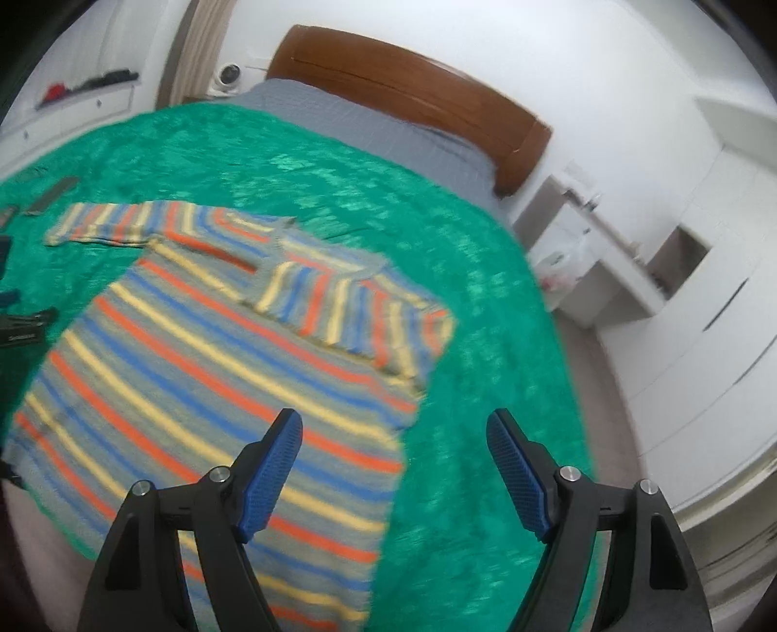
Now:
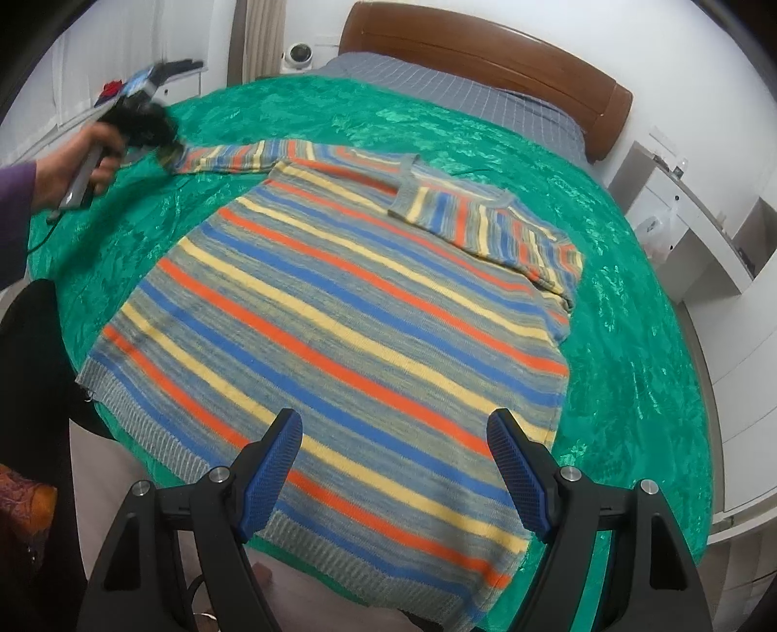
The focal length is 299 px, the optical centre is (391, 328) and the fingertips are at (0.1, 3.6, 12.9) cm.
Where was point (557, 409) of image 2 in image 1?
[388, 503]
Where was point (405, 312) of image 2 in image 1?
[240, 418]
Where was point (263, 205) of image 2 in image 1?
[133, 293]
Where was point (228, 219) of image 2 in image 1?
[103, 309]
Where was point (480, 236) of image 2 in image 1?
[331, 320]
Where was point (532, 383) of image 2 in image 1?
[358, 482]
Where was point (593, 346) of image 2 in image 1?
[445, 427]
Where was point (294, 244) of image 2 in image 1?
[152, 344]
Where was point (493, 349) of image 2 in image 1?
[320, 450]
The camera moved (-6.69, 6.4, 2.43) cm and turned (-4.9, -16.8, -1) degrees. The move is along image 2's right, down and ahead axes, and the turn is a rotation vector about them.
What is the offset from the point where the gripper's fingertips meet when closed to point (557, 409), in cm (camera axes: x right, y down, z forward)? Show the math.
In image 1: (388, 503)
Lens distortion: too large to triangulate
Depth ≈ 18.8 cm
Right of the camera ≈ 12.0 cm
Down from the camera ≈ 5.9 cm
From the fingertips = (right, down, depth) - fingertips = (12.0, 5.9, 18.8) - (0.1, 3.6, 12.9) = (11.9, 2.3, 5.9) cm
Between the fingers? no
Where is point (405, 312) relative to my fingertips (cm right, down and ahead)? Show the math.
In image 1: (240, 418)
Lens distortion: too large to triangulate
Depth ≈ 22.4 cm
Right of the camera = (x - centre x) · depth / focal length = (405 - 391) · 22.4 / 299 = 1.0 cm
Down from the camera = (y - centre y) · depth / focal length = (312 - 328) · 22.4 / 299 = -1.2 cm
From the fingertips = (right, down, depth) - fingertips = (1.0, -1.2, 22.4) - (0.1, 3.6, 12.9) = (0.9, -4.8, 9.5) cm
Between the fingers? no
